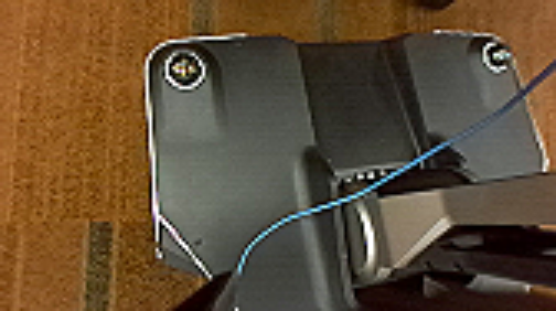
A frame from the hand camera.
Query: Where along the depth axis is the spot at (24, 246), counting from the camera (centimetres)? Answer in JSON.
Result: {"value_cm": 60.4}
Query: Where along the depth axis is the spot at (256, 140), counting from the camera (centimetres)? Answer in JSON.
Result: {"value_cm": 42.0}
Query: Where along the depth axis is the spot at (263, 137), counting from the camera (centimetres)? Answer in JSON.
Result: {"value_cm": 42.2}
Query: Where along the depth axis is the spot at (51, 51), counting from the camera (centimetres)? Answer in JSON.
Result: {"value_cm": 64.2}
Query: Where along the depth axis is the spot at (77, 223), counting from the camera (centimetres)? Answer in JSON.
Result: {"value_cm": 62.5}
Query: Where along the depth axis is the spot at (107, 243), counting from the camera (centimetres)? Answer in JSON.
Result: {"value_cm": 63.2}
